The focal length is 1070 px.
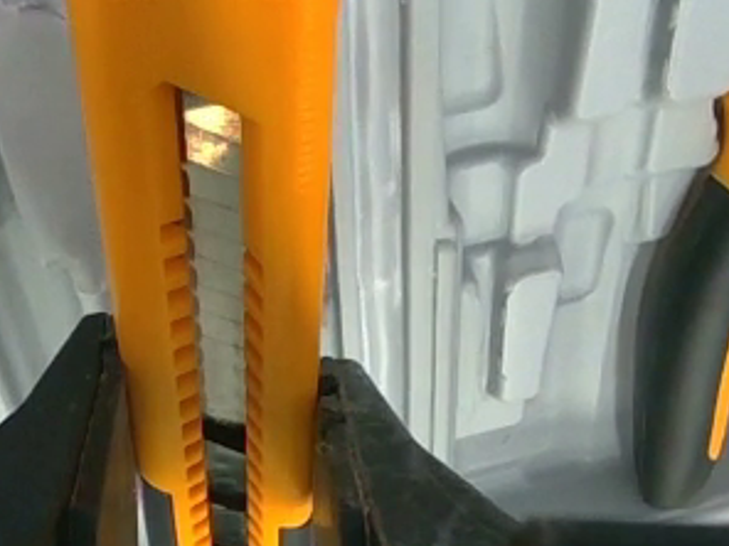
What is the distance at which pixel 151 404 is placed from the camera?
0.12 m

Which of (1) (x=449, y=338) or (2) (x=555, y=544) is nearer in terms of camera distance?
(2) (x=555, y=544)

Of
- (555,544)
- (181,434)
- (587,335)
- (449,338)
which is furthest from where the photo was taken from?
(587,335)

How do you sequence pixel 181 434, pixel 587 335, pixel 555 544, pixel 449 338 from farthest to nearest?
1. pixel 587 335
2. pixel 449 338
3. pixel 181 434
4. pixel 555 544

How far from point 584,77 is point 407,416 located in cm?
6.8

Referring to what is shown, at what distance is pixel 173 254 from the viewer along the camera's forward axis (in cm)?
10.7

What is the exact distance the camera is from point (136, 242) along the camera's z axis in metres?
0.10

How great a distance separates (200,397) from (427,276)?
56 millimetres

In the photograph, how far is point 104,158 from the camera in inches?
3.83

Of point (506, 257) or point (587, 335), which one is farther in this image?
point (587, 335)

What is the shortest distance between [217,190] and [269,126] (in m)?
0.01

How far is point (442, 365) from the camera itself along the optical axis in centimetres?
18.9

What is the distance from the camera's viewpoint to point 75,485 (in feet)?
0.29

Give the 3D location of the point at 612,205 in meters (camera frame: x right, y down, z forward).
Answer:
(0.043, -0.012, 0.194)

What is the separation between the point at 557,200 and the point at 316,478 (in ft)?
0.25

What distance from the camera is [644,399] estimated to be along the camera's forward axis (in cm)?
22.3

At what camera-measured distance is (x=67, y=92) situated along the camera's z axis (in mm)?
137

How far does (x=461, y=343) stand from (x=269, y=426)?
7.0cm

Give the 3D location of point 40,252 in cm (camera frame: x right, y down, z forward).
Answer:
(-4.8, -0.3, 15.2)

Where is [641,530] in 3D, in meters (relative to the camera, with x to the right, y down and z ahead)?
(0.009, 0.009, 0.037)

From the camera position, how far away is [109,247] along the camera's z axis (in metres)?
0.11
